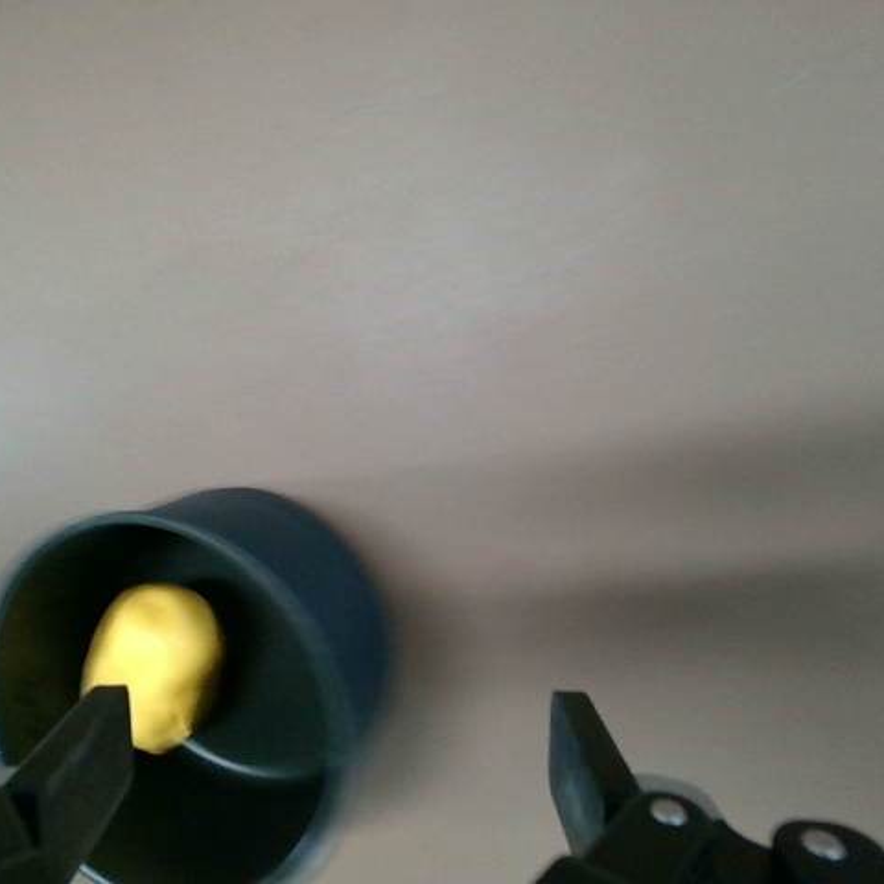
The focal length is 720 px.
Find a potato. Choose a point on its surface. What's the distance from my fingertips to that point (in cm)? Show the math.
Where the fingertips would meet: at (346, 704), depth ≈ 16.4 cm
Potato: at (155, 663), depth ≈ 30.8 cm
Forward = object depth − fingertip depth = 30.8 − 16.4 = 14.4 cm
Right of the fingertips ≈ -9.2 cm
Down from the fingertips ≈ 3.5 cm
Total distance = √(forward² + right² + down²) = √(14.4² + (-9.2)² + 3.5²) = 17.4 cm
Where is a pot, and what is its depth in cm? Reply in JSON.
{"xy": [337, 627], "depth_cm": 28.1}
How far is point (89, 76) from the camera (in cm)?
35.3
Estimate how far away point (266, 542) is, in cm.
28.6
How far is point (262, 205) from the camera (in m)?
0.34
